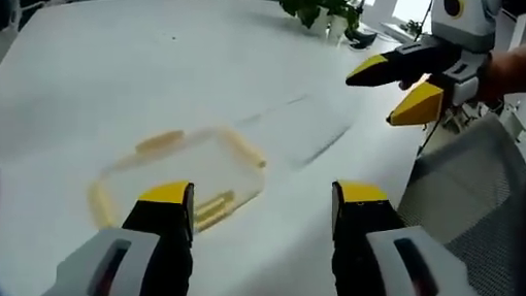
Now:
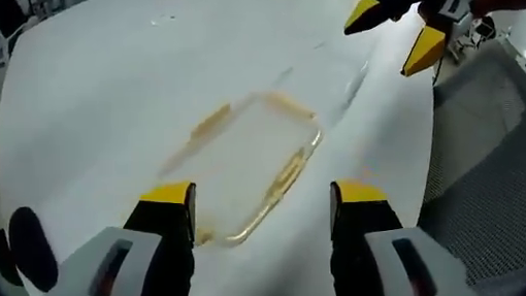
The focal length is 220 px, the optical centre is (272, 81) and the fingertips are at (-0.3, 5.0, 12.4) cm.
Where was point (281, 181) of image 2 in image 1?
[198, 215]
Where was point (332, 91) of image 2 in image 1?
[298, 145]
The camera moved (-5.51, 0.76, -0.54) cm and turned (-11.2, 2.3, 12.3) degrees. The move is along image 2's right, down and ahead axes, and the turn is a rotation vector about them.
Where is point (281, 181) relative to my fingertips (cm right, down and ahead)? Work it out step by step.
Same point in image 1: (198, 215)
Lens distortion: too large to triangulate
Depth by eye ≈ 17.8 cm
Right of the camera ≈ 0.8 cm
Down from the camera ≈ 8.7 cm
From the fingertips = (right, down, depth) - fingertips = (0.8, 8.7, 17.8) - (-0.3, 5.0, 12.4) = (1.1, 3.7, 5.4) cm
Between the fingers? no
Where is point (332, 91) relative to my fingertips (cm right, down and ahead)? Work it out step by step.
Same point in image 1: (298, 145)
Lens distortion: small
Corrected for the turn = (298, 145) rotated by (11.2, -2.3, -12.3) degrees = (296, 95)
Shift in x = 296 - 332 = -36 px
Pixels from centre = 296 - 272 = 24 px
Depth = (focal length · move right - pixels from centre · move ahead) / shift = (220 · (-5.51) - 24 · (-0.54)) / (-36) = (-1212.2 - (-12.96)) / (-36) = -1199.24 / (-36) = 33.3 cm
Right of the camera ≈ 9.4 cm
Down from the camera ≈ 1.5 cm
From the fingertips = (right, down, depth) - fingertips = (9.4, 1.5, 33.3) - (-0.3, 5.0, 12.4) = (9.7, -3.5, 20.9) cm
Between the fingers? no
